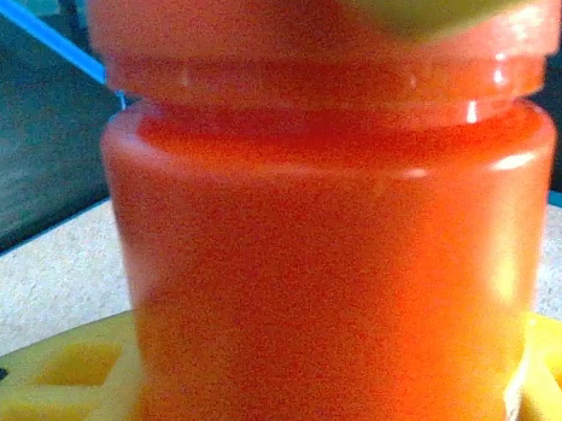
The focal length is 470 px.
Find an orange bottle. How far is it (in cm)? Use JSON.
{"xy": [331, 182], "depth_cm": 4.2}
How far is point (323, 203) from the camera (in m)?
0.04
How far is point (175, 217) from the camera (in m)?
0.05
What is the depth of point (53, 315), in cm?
41.8
